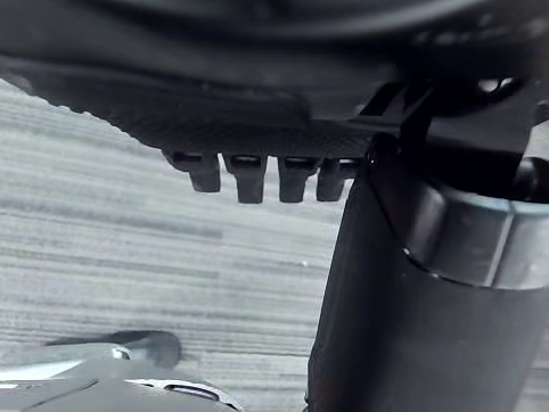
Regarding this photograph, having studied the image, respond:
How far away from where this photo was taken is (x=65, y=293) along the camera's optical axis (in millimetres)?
492

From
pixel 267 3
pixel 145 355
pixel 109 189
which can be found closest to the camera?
pixel 267 3

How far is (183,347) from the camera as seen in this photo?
19.83 inches

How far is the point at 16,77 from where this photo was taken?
50 millimetres

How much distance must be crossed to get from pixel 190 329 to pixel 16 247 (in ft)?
0.859

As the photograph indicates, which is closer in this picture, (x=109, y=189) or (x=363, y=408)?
(x=363, y=408)

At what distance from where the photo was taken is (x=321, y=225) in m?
0.591

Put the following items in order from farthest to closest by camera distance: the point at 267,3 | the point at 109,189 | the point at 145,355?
1. the point at 109,189
2. the point at 145,355
3. the point at 267,3

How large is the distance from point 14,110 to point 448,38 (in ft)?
2.111

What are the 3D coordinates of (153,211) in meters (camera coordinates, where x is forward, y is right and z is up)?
(0.539, -0.185, -0.010)

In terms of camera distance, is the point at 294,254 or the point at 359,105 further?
the point at 294,254

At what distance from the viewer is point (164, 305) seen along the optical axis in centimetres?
51.1

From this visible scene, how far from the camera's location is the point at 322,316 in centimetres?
6.5

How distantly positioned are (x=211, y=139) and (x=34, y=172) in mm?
555

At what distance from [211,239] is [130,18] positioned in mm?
519

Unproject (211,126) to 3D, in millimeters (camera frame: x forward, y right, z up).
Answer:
(67, -12, 14)

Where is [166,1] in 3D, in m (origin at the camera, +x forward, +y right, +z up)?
(0.037, -0.010, 0.019)

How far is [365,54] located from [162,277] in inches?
20.72

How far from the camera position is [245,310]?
53.5cm

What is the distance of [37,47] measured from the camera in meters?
0.044

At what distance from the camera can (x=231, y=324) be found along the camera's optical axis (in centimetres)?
52.6

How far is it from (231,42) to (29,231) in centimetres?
57.5

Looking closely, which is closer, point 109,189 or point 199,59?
point 199,59
